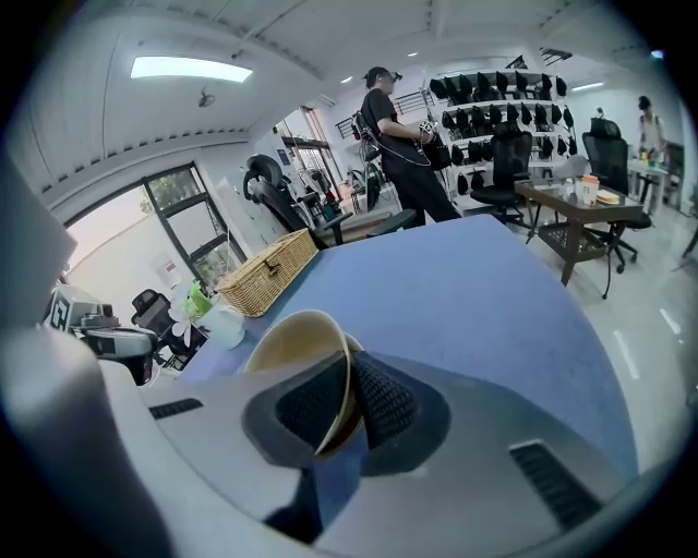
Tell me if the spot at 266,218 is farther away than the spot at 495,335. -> Yes.
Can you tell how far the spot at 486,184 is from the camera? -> 150.0 centimetres.
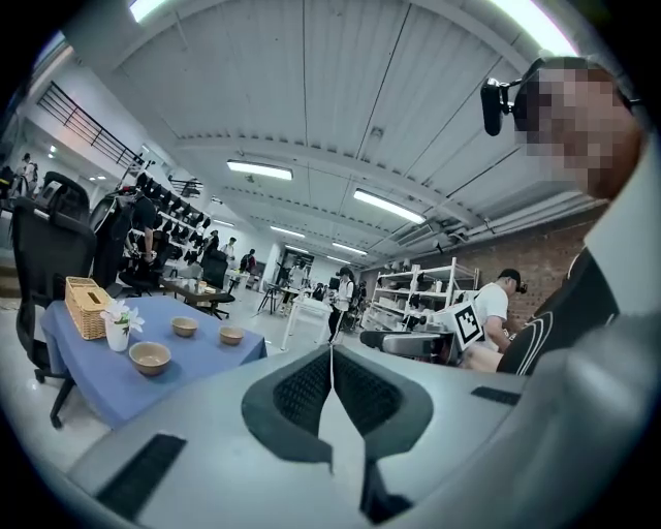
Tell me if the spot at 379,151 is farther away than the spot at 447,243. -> No.
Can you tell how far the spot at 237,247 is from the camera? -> 461.6 centimetres.
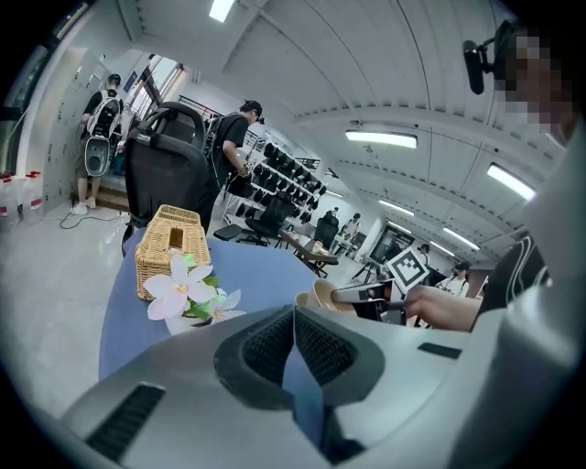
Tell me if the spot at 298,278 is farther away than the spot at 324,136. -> No.
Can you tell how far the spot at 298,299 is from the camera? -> 34.8 centimetres.
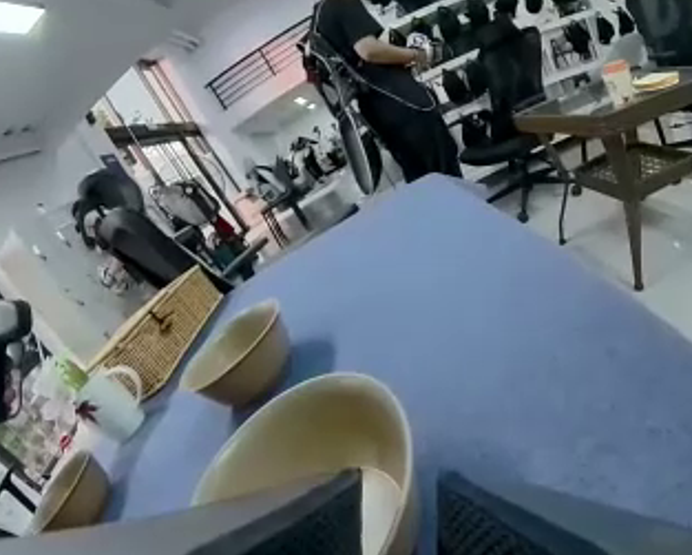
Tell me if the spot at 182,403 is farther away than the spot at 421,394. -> Yes.
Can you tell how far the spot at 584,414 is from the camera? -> 11.7 centimetres.
